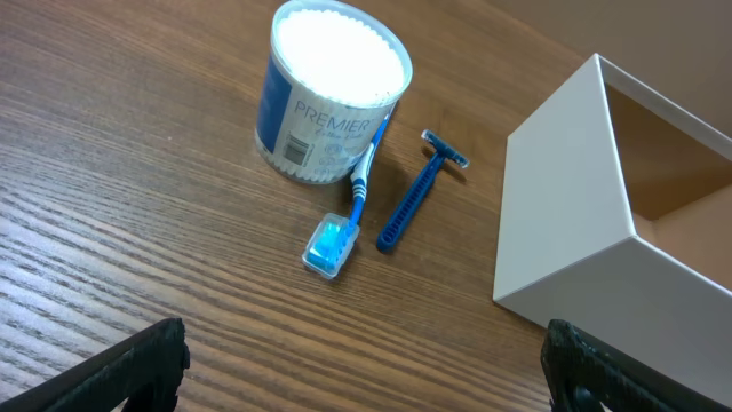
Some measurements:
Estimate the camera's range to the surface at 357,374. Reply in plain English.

19.4 centimetres or so.

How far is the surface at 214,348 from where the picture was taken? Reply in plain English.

It's roughly 17.5 centimetres from the lens.

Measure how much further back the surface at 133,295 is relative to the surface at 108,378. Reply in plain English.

10.6 centimetres.

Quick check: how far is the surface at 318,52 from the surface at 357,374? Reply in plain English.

Just about 17.0 centimetres.

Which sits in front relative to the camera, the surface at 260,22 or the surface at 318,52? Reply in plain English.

Pretty sure it's the surface at 318,52.

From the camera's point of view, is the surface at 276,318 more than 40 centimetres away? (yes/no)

No.

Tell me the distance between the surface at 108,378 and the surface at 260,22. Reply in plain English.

About 31.2 centimetres.

